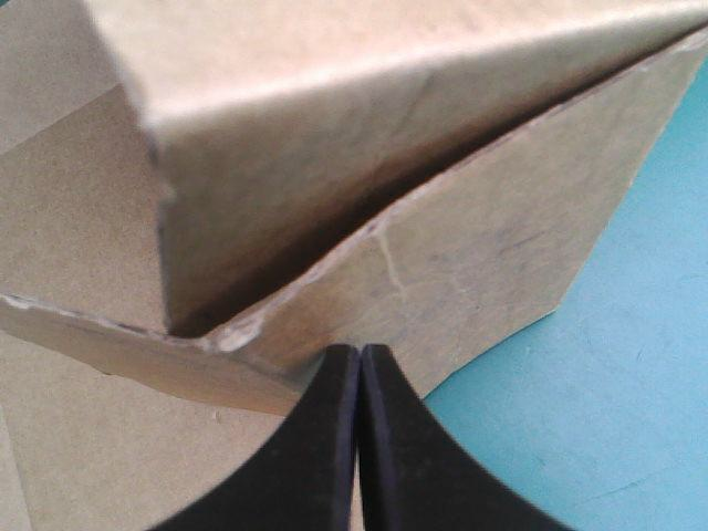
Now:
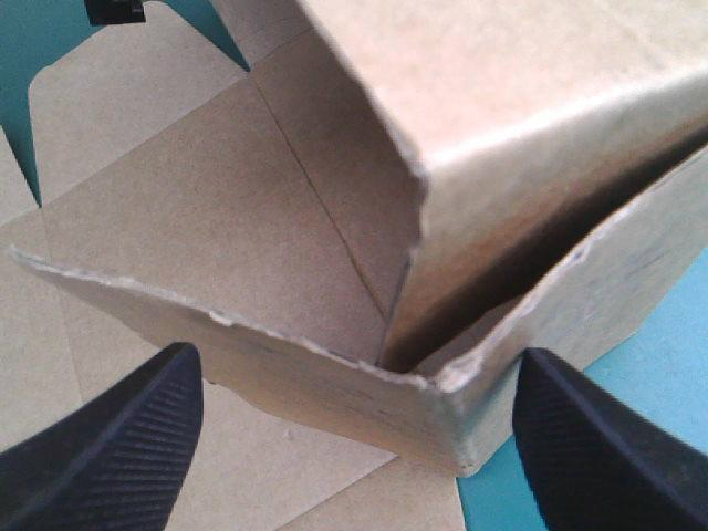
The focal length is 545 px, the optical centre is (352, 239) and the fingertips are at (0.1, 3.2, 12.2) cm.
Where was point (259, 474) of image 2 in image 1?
[185, 456]
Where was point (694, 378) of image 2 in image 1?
[610, 356]
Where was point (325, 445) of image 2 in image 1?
[255, 425]
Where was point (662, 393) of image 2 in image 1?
[579, 369]
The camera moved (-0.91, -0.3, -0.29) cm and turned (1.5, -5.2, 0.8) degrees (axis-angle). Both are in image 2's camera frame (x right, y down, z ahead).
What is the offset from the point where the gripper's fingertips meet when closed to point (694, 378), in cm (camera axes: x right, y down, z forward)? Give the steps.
Match in image 1: (610, 356)
Lens distortion: small
With the camera's turn undone = (610, 356) rotated by (-1.5, 5.2, -0.8) degrees = (677, 373)
Parallax in x = 677 - 694 = -17 px
Pixels from centre = 677 - 352 = 325 px
Depth = (focal length * move right - pixels from centre * move ahead) / parallax = (545 * (-0.91) - 325 * (-0.29)) / (-17) = (-495.95 - (-94.25)) / (-17) = -401.7 / (-17) = 23.6 cm
Right of the camera: about 14.6 cm
Down from the camera: about 6.0 cm
Offset = (right, down, depth) - fingertips = (14.6, 6.0, 23.6) - (0.1, 3.2, 12.2) = (14.5, 2.8, 11.4) cm
Between the fingers? no
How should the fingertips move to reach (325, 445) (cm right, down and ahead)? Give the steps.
Match in image 1: (255, 425)
Lens distortion: small
With the camera's turn undone = (255, 425) rotated by (-1.5, 5.2, -0.8) degrees = (307, 440)
Parallax in x = 307 - 325 = -18 px
Pixels from centre = 307 - 352 = -45 px
Depth = (focal length * move right - pixels from centre * move ahead) / parallax = (545 * (-0.91) - (-45) * (-0.29)) / (-18) = (-495.95 - 13.05) / (-18) = -509 / (-18) = 28.3 cm
Right of the camera = (x - centre x) * depth / focal length = (325 - 352) * 28.3 / 545 = -1.4 cm
Down from the camera = (y - centre y) * depth / focal length = (445 - 239) * 28.3 / 545 = 10.7 cm
Offset = (right, down, depth) - fingertips = (-1.4, 10.7, 28.3) - (0.1, 3.2, 12.2) = (-1.5, 7.5, 16.1) cm
Between the fingers? no
